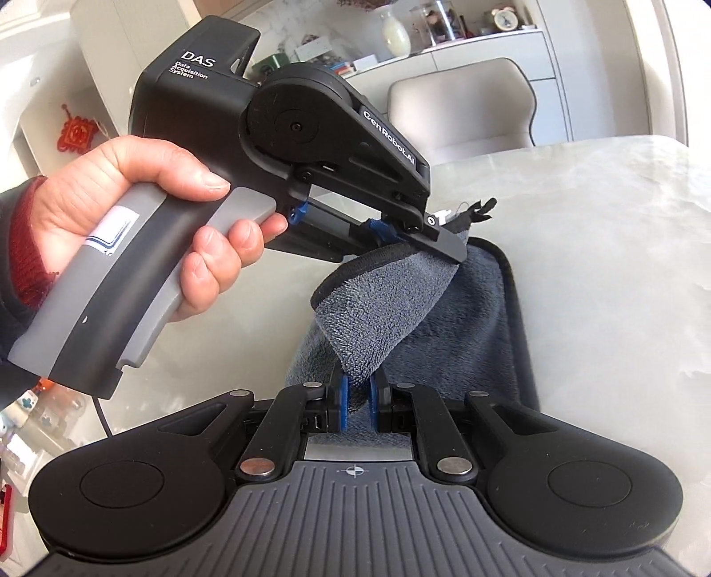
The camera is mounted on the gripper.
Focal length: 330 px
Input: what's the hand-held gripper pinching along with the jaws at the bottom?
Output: a grey cloth with dark edging
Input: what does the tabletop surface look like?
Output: It's pale and glossy with faint marble-like veining.
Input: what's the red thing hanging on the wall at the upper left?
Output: It's a red decorative hanging ornament that looks like a knot.
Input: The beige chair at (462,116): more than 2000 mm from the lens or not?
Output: Nope.
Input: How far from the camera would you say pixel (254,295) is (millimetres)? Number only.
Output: 342
